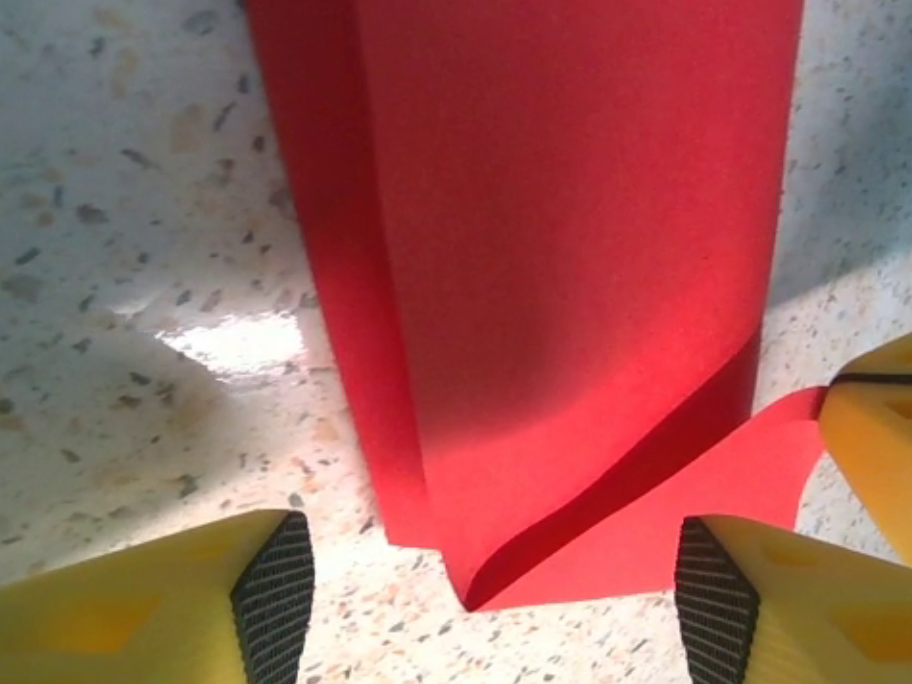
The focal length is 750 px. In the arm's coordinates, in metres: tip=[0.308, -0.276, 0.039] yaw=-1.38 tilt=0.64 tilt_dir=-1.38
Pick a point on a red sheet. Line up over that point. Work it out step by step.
Red sheet: at (525, 24)
Going straight down, the gripper lands at: (394, 441)
Offset right in the image ≈ 0.021 m
Offset up in the image ≈ 0.058 m
Image right, in the arm's axes = (cos(yaw), sin(yaw)) = (cos(-1.38), sin(-1.38)) = (0.190, -0.982)
Image up, in the arm's axes = (-sin(yaw), cos(yaw)) = (0.982, 0.190)
Move = offset right × image right + offset up × image up = 0.021 × (0.190, -0.982) + 0.058 × (0.982, 0.190) = (0.061, -0.010) m
Target = tip + move = (0.308, -0.276) + (0.061, -0.010) = (0.369, -0.286) m
Distance to move = √(0.061² + (-0.010)²) = 0.062 m
Lined up before the move (within 0.02 m)? 0.062 ≥ 0.02, so no
